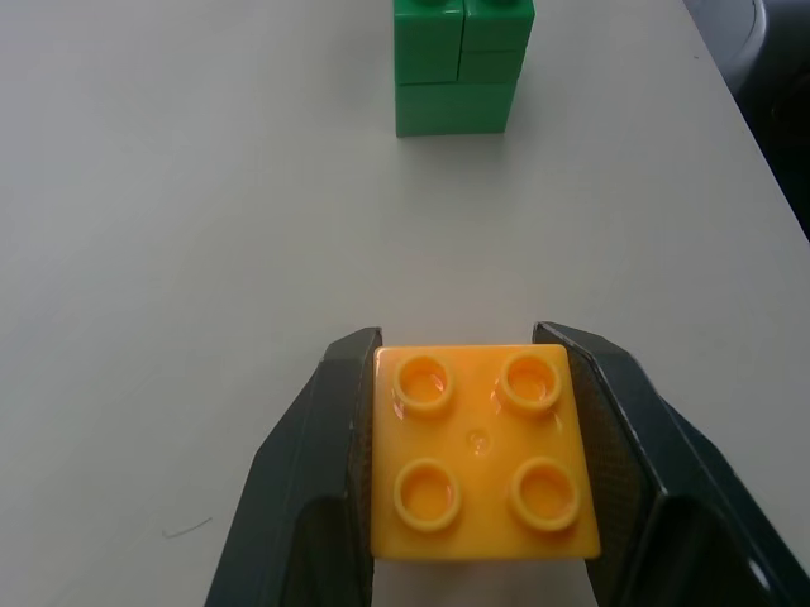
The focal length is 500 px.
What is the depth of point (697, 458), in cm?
6.2
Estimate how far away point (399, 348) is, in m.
0.085
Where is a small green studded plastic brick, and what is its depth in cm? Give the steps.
Pixel: (496, 24)
Edges: (465, 25), (530, 25)
Apparent span = 530 - 465 = 65 px
Physical span: about 1.5 cm
Distance from the camera = focal length * physical span / apparent span = 500 * 1.5 / 65 = 11.5 cm
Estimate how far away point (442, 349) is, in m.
0.083
